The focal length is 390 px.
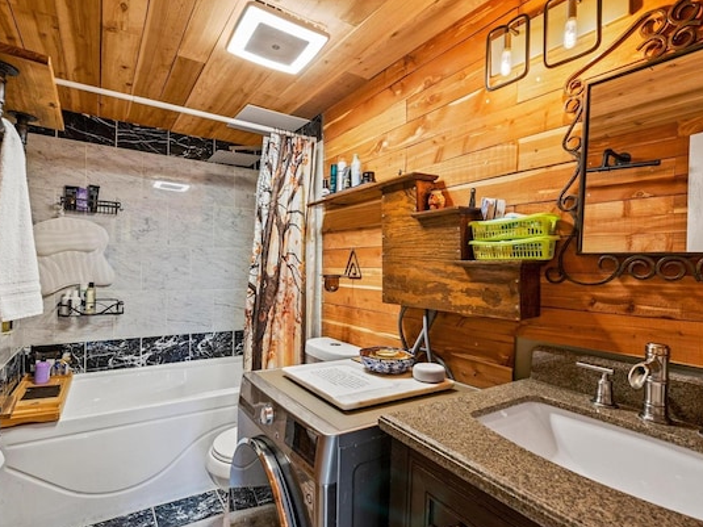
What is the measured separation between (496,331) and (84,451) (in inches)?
81.3

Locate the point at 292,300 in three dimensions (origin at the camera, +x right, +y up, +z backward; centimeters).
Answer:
(-37, -23, -238)

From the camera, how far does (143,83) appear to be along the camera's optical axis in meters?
2.15

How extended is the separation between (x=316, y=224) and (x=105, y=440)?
1.68 m

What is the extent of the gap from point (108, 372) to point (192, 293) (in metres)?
0.79

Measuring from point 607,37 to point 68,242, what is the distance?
307 cm

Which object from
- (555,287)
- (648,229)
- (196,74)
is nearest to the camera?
(648,229)

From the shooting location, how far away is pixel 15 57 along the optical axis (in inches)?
43.8

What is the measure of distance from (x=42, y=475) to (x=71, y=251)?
142 centimetres

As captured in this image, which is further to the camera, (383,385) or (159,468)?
(159,468)

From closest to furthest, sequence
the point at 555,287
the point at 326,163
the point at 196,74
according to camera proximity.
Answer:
the point at 555,287 < the point at 196,74 < the point at 326,163

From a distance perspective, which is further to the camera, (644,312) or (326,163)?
(326,163)

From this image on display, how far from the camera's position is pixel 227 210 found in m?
3.20

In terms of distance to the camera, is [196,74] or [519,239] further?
[196,74]

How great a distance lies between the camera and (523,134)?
1.35m

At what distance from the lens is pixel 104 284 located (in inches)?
106

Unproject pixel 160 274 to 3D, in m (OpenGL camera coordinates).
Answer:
(-1.46, -0.08, -2.91)

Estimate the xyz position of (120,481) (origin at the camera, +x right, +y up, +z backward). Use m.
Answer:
(-1.23, -1.16, -1.99)

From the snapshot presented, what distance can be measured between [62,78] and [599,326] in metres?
2.79

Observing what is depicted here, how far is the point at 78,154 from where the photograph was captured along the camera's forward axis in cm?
262

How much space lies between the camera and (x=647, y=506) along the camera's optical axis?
608 millimetres

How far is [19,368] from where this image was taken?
226 cm

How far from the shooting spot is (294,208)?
7.89 feet
